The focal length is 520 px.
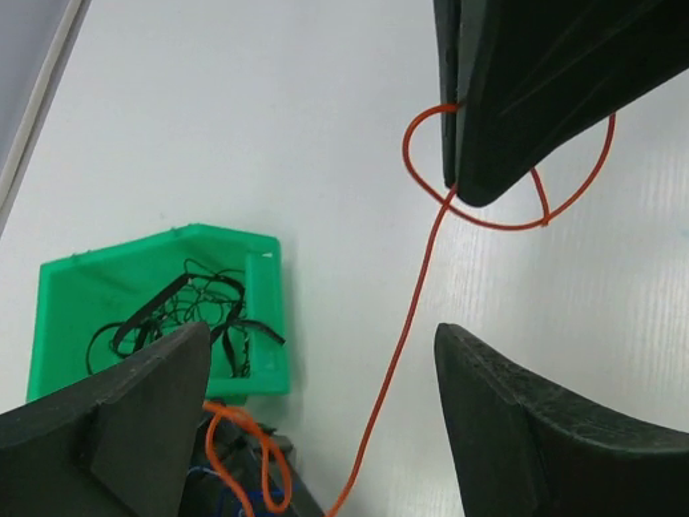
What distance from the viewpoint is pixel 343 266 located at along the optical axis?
0.411 metres

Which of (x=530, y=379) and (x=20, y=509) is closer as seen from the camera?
(x=20, y=509)

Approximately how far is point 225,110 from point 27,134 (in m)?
0.250

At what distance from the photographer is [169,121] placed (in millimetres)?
517

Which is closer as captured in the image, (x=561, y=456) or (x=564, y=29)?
(x=561, y=456)

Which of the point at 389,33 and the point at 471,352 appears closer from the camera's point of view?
the point at 471,352

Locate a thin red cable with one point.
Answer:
[405,335]

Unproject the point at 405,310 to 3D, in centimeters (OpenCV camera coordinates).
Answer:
(4.5, 3.9, 38.5)

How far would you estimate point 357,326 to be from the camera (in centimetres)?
39.1

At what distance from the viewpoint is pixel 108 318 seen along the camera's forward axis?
430mm

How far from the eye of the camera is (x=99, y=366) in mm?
407

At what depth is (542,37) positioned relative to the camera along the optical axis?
121 mm

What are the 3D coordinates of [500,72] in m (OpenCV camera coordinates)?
(0.038, -0.045, 0.126)

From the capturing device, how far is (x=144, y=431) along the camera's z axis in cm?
9.7

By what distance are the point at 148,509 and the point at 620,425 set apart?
0.281 ft

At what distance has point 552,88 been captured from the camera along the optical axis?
0.132 meters

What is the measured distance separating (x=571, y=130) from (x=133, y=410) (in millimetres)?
130

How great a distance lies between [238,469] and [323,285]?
0.503 ft
